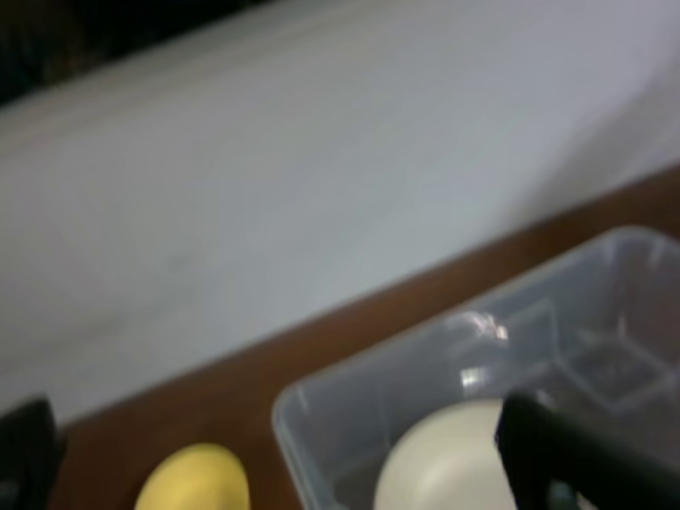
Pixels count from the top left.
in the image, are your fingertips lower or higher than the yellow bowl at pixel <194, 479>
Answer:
The fingertips are higher in the image.
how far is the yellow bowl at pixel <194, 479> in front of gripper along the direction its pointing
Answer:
About 25.7 cm along the axis.
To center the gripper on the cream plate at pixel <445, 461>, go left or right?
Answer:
Right for the cream plate at pixel <445, 461>.
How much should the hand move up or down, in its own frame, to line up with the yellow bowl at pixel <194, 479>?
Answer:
It's 35.0 cm down in the gripper's frame.
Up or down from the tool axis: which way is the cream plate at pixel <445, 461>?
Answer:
Go down.
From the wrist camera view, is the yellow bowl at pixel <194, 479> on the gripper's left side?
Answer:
Yes.
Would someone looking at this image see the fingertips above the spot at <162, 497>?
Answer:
Yes.
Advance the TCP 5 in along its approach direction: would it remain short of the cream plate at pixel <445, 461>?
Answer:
Yes.
